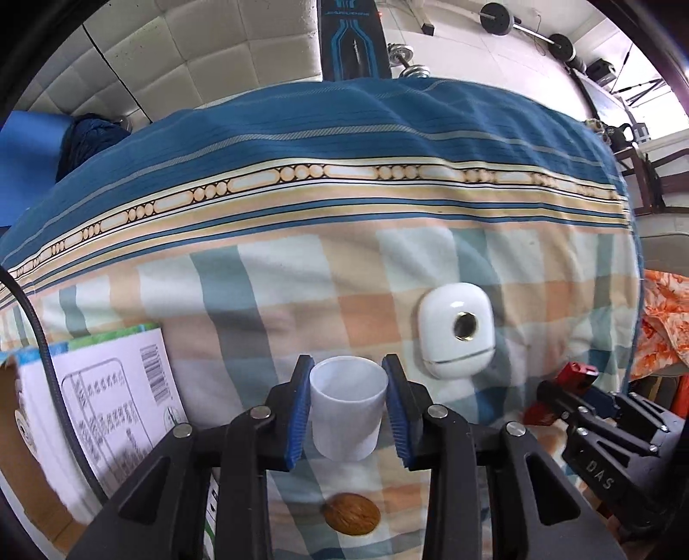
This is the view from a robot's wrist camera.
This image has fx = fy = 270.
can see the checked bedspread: Yes
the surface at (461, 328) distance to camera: 13.2 cm
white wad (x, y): No white wad in view
